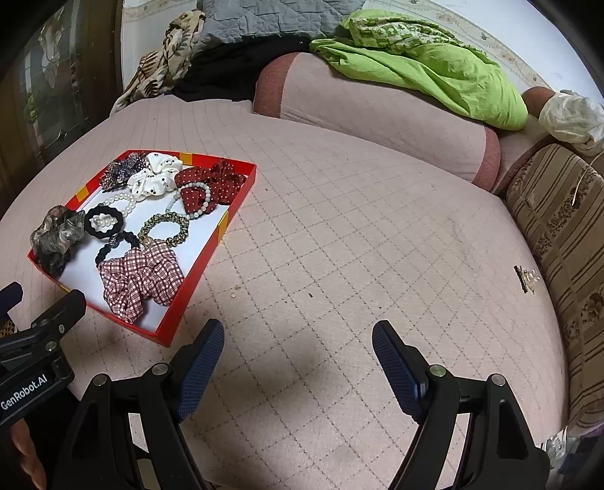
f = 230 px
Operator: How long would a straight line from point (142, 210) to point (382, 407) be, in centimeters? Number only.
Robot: 35.2
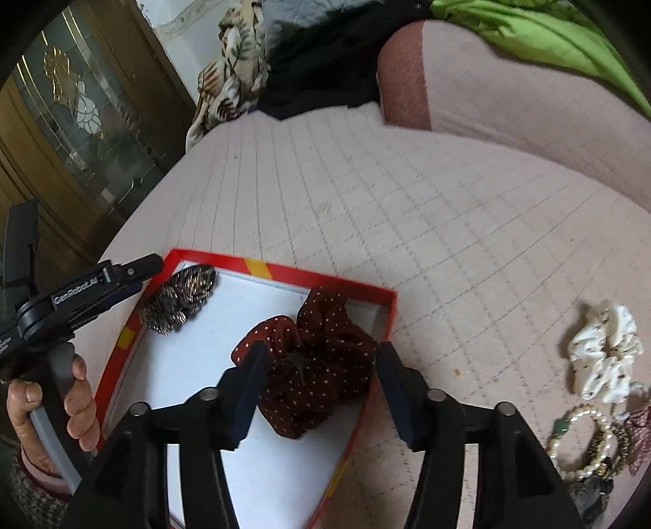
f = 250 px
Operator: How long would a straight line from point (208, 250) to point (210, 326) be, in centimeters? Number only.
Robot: 11.6
